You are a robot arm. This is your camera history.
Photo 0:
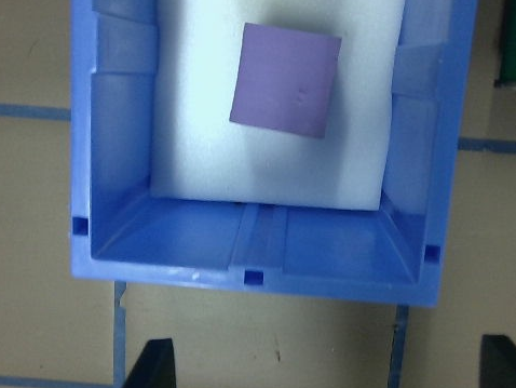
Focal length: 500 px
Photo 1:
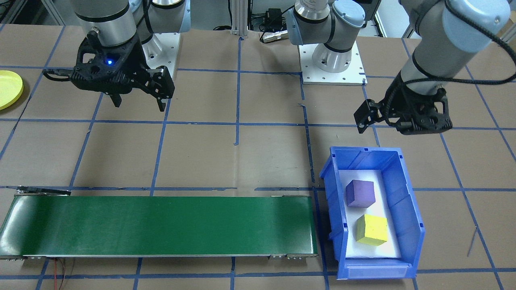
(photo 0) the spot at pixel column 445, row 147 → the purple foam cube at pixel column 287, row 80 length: 10 cm
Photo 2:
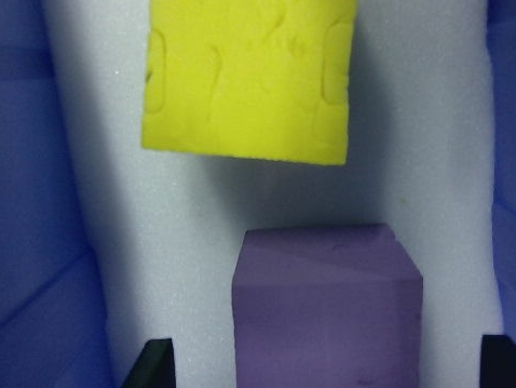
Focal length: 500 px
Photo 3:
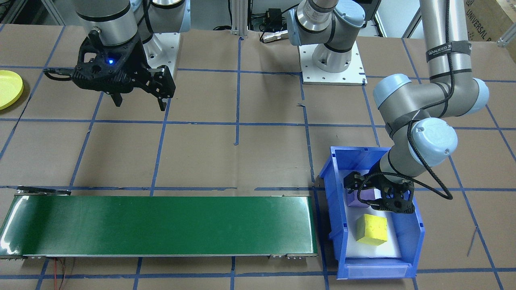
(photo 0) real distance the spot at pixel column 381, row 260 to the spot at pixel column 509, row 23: 17 cm
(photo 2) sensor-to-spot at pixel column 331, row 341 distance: 15 cm
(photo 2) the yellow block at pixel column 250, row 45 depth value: 13 cm
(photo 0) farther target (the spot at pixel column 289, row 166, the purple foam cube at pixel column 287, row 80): the spot at pixel column 289, row 166
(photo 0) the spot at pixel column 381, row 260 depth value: 29 cm
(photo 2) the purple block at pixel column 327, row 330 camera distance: 15 cm
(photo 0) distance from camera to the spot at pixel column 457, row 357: 42 cm
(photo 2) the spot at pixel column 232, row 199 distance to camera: 20 cm
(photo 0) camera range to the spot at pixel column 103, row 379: 45 cm
